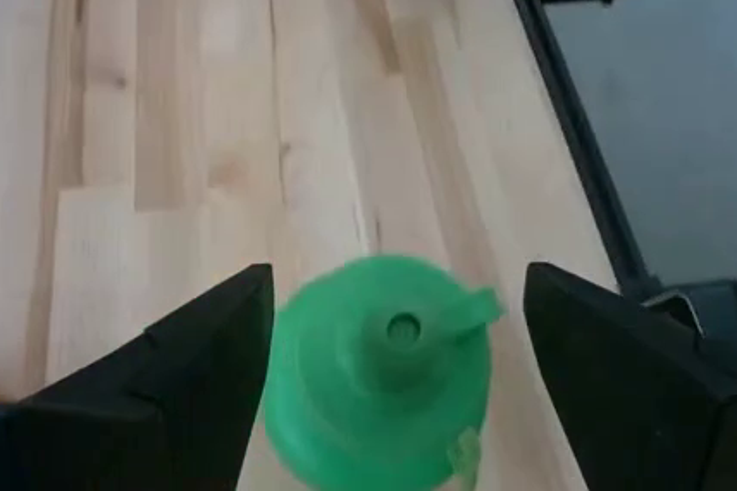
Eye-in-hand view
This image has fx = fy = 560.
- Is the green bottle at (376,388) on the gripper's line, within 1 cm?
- no
